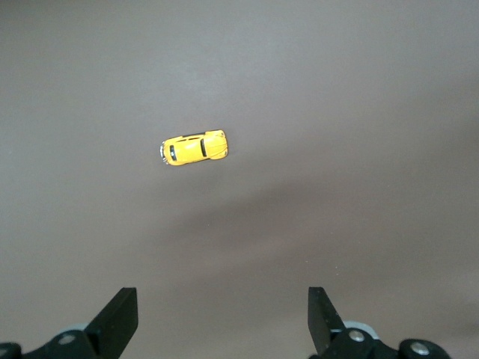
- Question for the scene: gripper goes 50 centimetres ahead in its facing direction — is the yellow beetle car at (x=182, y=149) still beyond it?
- No.
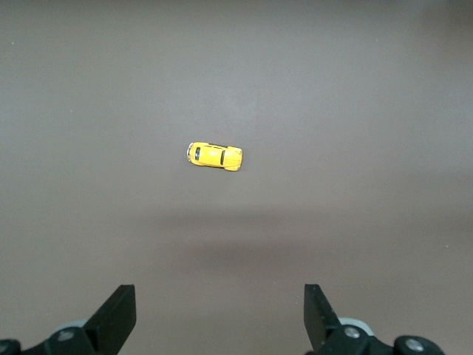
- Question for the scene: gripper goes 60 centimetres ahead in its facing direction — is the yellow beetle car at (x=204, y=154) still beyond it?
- No.
